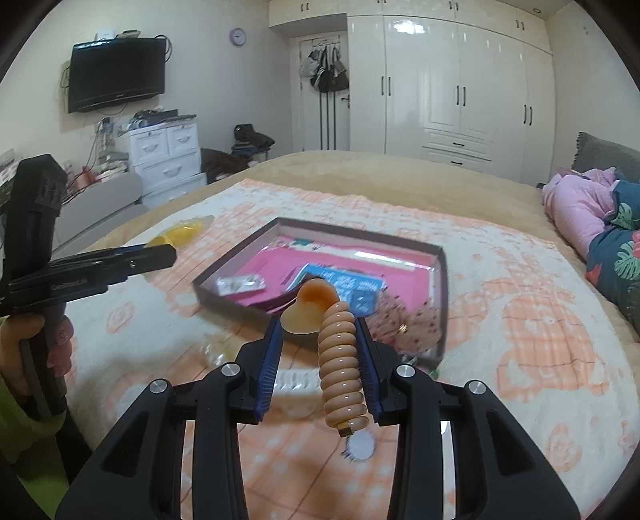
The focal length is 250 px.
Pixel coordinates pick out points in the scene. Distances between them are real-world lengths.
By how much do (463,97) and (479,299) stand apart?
2572 mm

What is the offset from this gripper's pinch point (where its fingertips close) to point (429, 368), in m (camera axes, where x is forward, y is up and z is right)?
(0.062, -0.058, 0.100)

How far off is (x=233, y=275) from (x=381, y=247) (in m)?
0.243

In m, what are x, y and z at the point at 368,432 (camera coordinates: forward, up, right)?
(0.168, -0.142, 0.043)

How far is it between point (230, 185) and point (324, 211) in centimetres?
44.4

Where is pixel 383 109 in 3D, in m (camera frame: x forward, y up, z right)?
(2.162, 1.618, 0.693)

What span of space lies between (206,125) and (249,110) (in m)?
0.681

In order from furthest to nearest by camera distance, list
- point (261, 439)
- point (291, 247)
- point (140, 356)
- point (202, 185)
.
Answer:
point (202, 185) → point (291, 247) → point (140, 356) → point (261, 439)

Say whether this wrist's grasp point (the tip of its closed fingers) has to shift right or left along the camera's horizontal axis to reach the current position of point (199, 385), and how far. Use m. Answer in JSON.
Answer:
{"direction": "left", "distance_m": 0.039}

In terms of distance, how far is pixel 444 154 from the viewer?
2.143 m

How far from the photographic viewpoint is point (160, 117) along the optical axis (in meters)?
1.161

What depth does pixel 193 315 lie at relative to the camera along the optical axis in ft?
0.946

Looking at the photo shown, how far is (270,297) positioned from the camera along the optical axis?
0.321 meters

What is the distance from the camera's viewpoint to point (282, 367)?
0.229 m

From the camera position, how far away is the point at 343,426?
0.264 ft

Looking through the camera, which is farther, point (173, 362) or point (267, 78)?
point (267, 78)

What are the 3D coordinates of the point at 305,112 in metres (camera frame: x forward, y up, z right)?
(2.977, 2.115, -0.178)

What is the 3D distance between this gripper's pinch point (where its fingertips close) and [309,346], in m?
0.127

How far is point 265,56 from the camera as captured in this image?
6.939 ft

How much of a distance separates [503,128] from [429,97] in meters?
0.849

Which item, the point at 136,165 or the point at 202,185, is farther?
the point at 202,185

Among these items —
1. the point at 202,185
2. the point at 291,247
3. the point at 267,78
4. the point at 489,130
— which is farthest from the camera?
the point at 267,78

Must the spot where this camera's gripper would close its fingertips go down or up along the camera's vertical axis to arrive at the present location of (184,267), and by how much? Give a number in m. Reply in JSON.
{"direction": "up", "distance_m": 0.030}

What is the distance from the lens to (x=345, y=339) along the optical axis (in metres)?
0.104

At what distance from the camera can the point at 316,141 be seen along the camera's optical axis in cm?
315.1

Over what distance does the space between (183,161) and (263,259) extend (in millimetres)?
1446

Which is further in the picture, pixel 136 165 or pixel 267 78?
pixel 267 78
